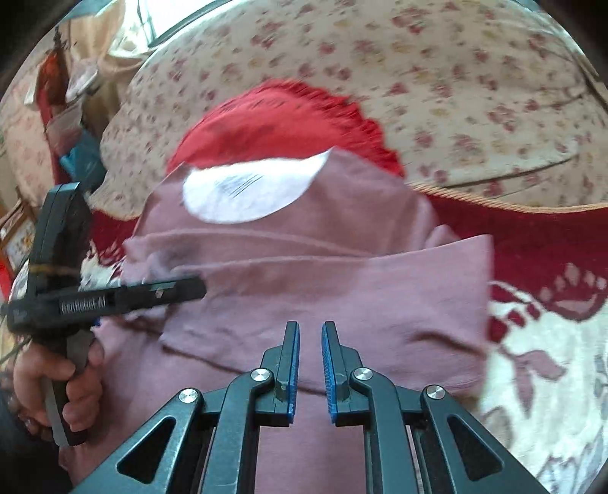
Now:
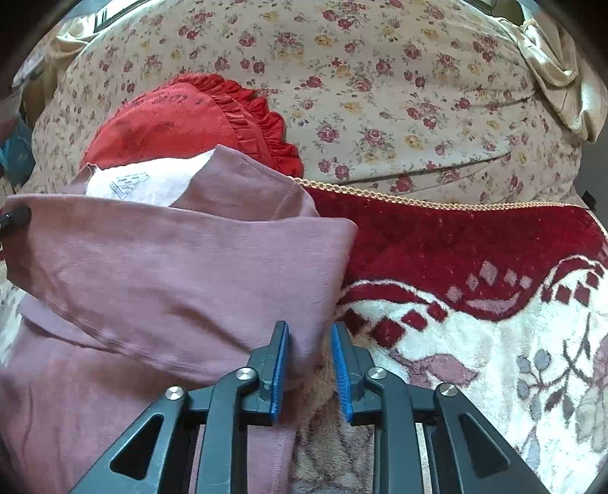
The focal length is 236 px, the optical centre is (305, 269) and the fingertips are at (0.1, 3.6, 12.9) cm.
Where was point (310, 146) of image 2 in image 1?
[409, 151]
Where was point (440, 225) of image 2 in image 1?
[530, 228]
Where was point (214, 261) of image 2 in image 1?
[358, 267]
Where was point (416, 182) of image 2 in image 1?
[506, 187]
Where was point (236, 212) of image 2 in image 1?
[359, 212]
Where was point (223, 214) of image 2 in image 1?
[347, 215]
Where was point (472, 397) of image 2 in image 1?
[560, 391]
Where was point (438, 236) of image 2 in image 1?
[529, 239]
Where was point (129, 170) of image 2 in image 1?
[234, 169]
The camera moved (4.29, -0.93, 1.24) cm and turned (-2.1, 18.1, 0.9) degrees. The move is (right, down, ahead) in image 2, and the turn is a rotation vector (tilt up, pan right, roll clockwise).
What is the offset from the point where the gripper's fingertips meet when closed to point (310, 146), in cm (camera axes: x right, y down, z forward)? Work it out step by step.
In image 1: (409, 151)
Lens distortion: too large to triangulate
Estimated depth ≈ 28.0 cm
Right of the camera ≈ 0.6 cm
Down from the camera ≈ -16.1 cm
From the fingertips = (right, down, depth) - fingertips = (0.6, -16.1, 28.0) - (0.1, 3.6, 12.9) = (0.5, -19.7, 15.1) cm
Between the fingers? no
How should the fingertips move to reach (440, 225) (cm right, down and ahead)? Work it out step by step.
In image 1: (530, 228)
Lens distortion: too large to triangulate
Estimated depth ≈ 23.4 cm
Right of the camera ≈ 15.4 cm
Down from the camera ≈ -5.0 cm
From the fingertips = (right, down, depth) - fingertips = (15.4, -5.0, 23.4) - (0.1, 3.6, 12.9) = (15.3, -8.6, 10.5) cm
Between the fingers? no
